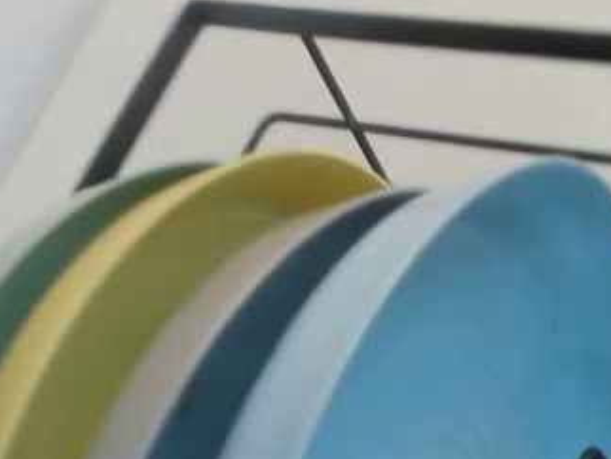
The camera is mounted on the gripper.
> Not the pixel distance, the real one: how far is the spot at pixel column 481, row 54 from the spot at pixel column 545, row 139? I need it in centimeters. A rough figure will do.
about 5cm
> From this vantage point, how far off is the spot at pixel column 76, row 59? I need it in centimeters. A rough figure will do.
about 60cm
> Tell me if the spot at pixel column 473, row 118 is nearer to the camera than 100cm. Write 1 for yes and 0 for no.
1
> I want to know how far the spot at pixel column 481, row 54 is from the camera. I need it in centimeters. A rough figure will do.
about 48cm
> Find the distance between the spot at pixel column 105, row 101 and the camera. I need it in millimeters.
about 569mm
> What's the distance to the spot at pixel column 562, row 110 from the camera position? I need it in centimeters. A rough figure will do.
about 44cm
